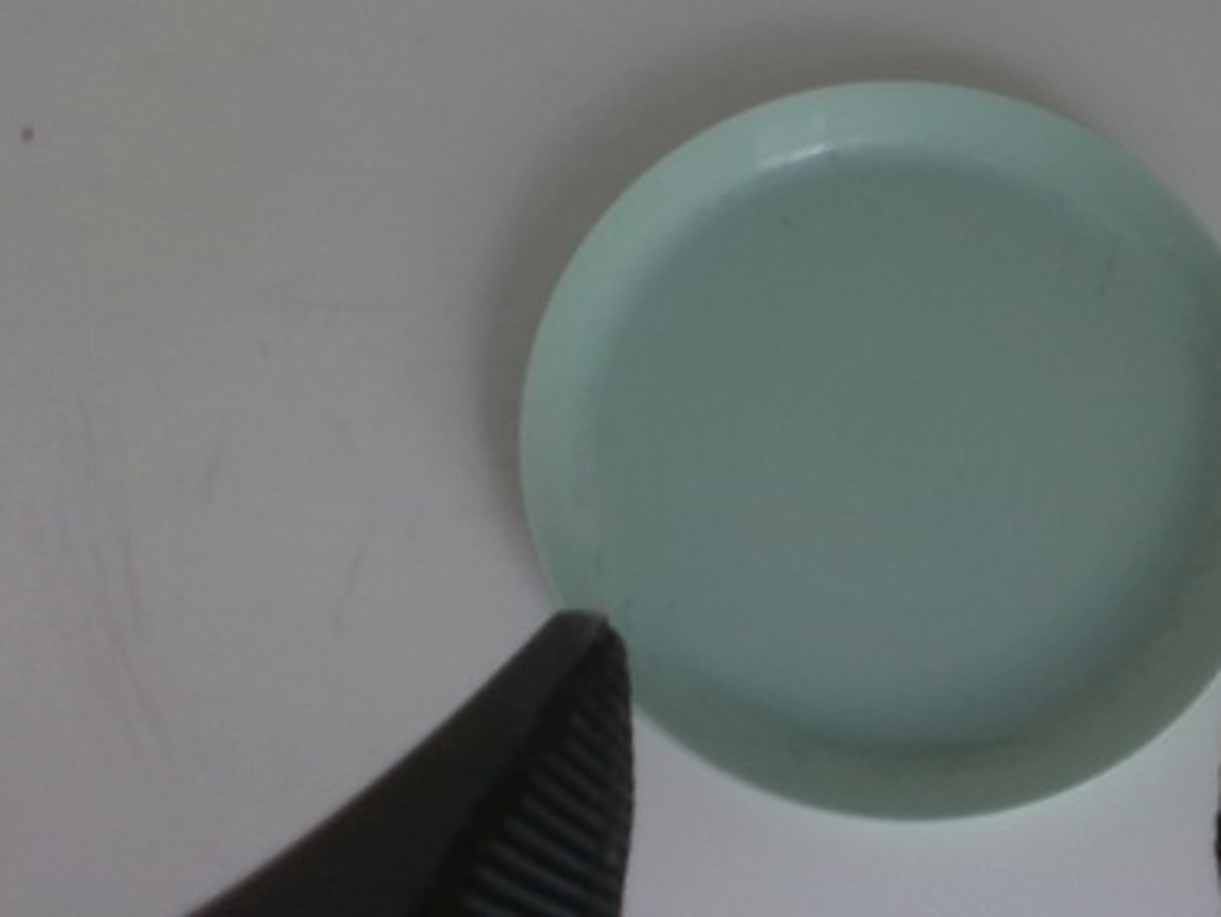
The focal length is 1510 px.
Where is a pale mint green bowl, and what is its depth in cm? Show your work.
Position in the image: (904, 450)
Endpoints: (903, 85), (903, 814)
Apparent size = 814 - 85 = 729 px
True size ≈ 18.1 cm
Depth = focal length × true size / apparent size = 1510 × 18.1 / 729 = 37.5 cm
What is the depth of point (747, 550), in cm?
36.4
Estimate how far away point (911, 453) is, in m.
0.375
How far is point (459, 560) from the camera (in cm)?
36.0
